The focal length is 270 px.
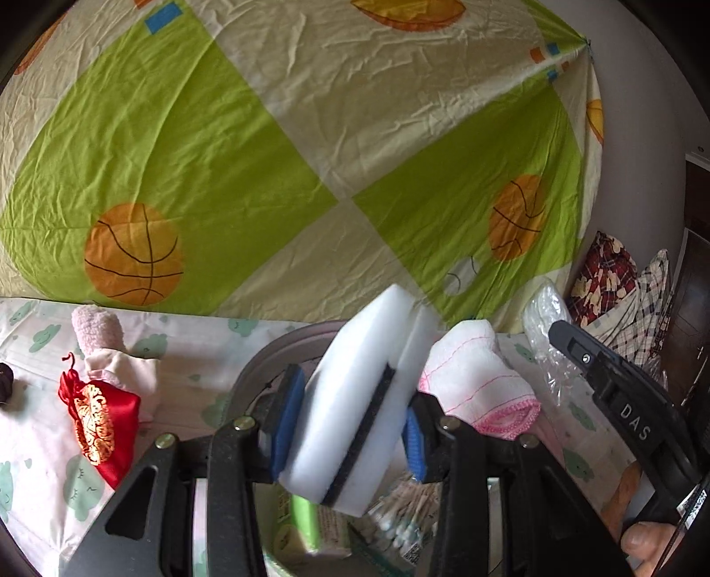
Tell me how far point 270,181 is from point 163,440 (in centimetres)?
25.4

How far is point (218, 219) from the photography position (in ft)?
0.843

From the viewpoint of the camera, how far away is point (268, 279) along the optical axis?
333mm

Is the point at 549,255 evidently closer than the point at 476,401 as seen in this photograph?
No

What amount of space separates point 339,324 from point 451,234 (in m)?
0.221

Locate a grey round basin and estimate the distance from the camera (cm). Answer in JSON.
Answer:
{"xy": [262, 364], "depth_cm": 21.0}

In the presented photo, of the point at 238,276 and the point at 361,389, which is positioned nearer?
the point at 361,389

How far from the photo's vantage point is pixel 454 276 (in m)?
0.399

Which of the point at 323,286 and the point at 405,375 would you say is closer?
the point at 405,375

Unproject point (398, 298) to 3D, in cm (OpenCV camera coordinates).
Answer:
(2.0, -0.2, 10.4)

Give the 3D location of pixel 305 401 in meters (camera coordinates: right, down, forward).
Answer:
(-0.016, 0.037, 0.096)

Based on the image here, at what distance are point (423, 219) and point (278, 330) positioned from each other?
24.2cm

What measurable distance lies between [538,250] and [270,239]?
0.462m

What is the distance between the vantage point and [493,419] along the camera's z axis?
178mm

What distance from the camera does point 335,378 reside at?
0.090 m

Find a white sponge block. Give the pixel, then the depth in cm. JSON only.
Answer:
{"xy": [355, 377], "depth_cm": 8.8}

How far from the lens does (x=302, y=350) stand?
0.843ft

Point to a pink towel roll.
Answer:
[98, 329]

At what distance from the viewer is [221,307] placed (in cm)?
33.6

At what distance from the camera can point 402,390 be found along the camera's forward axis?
93mm

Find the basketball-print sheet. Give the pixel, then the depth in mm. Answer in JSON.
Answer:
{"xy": [266, 156], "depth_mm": 235}
